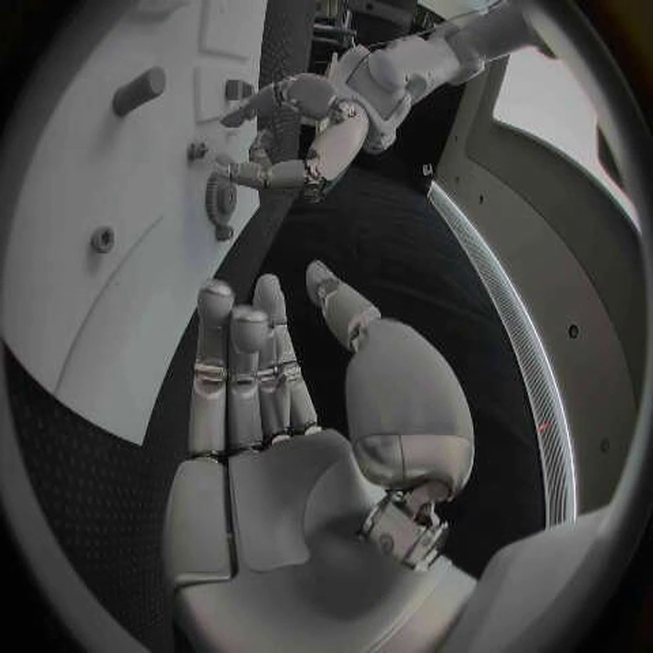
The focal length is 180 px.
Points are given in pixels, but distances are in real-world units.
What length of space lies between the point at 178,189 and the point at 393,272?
1098mm

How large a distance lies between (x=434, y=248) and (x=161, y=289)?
1734mm

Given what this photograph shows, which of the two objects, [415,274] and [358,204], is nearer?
[415,274]

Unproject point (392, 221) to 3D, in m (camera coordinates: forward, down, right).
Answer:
(1.417, -0.724, 0.612)

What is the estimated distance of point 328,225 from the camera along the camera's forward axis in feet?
3.870

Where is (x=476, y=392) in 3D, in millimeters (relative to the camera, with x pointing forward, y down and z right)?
(711, 280, 797)

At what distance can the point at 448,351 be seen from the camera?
2.680 ft

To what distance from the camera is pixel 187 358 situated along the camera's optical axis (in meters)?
0.203

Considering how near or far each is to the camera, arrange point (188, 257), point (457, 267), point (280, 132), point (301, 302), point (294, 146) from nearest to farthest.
1. point (188, 257)
2. point (280, 132)
3. point (294, 146)
4. point (301, 302)
5. point (457, 267)

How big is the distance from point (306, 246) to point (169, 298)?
3.078 ft

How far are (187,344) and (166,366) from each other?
4.6cm

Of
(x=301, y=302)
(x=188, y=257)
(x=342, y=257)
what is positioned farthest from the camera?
(x=342, y=257)

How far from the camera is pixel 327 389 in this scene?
0.625 m

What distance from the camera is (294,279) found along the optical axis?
85.4 cm

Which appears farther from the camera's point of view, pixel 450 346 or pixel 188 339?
pixel 450 346

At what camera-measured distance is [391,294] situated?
3.093 feet

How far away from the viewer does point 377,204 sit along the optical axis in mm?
1462

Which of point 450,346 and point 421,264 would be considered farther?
point 421,264

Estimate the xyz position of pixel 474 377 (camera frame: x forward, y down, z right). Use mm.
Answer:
(756, 226, 812)

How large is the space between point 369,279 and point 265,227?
0.668 metres

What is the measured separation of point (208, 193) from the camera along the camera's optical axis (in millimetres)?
171

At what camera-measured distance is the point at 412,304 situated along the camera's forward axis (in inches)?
37.11

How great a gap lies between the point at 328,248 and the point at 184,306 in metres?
0.959
